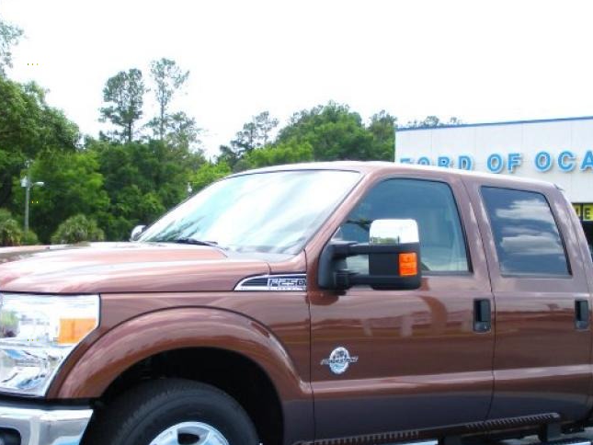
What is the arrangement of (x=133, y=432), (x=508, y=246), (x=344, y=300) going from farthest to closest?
(x=508, y=246) > (x=344, y=300) > (x=133, y=432)

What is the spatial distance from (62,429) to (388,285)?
170cm

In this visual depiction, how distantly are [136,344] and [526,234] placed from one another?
2.79 meters

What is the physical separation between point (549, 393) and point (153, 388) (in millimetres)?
2583

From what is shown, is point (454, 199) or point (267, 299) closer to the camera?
point (267, 299)

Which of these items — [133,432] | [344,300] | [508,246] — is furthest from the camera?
[508,246]

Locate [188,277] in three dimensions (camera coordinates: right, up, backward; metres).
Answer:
(-0.48, -0.25, -4.22)

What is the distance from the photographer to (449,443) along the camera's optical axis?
17.3 ft

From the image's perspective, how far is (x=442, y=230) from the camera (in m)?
5.33

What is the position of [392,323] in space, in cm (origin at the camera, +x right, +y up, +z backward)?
(49, -52, -479)

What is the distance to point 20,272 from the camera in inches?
158

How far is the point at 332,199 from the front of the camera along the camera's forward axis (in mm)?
4932

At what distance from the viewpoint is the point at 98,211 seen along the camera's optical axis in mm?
71376

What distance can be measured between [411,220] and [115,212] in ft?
234

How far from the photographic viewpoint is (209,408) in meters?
4.13

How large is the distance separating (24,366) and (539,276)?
124 inches

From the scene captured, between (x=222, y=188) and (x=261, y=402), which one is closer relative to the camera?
(x=261, y=402)

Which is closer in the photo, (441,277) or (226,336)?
(226,336)

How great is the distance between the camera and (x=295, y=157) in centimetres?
6957

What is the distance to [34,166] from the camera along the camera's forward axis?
217ft

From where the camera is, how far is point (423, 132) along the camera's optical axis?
40.6 metres

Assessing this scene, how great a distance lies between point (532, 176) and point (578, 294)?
32992 mm

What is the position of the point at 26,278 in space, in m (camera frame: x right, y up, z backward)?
(-1.14, -0.23, -3.96)
